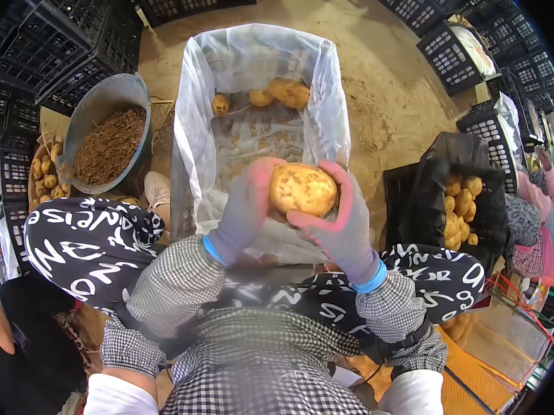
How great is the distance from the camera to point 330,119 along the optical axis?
40.5cm

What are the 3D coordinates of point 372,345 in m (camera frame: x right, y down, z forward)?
(0.163, 0.227, 0.275)

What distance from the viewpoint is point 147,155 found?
24.72 inches

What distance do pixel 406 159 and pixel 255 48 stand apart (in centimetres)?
68.0

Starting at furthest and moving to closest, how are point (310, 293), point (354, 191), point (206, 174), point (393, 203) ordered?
1. point (393, 203)
2. point (206, 174)
3. point (310, 293)
4. point (354, 191)

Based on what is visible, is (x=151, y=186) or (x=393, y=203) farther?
(x=393, y=203)

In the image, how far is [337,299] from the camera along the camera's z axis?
34.7cm

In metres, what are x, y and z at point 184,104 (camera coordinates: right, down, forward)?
(-0.182, -0.207, 0.363)

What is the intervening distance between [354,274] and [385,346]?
0.160 metres

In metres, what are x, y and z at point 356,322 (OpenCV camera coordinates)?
(0.148, 0.209, 0.332)

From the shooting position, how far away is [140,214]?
13.49 inches

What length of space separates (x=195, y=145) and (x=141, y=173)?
0.359 meters

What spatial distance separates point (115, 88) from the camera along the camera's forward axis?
520 millimetres

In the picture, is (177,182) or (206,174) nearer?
(177,182)

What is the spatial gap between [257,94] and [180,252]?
532mm

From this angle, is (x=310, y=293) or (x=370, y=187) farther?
(x=370, y=187)

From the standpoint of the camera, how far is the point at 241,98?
648mm

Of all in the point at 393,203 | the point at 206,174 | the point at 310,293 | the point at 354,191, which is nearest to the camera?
the point at 354,191

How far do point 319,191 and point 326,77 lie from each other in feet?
1.053

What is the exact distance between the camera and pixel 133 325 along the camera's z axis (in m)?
0.213

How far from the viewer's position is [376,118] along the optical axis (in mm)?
731

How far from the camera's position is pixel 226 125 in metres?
0.637

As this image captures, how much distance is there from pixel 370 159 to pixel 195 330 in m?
0.741
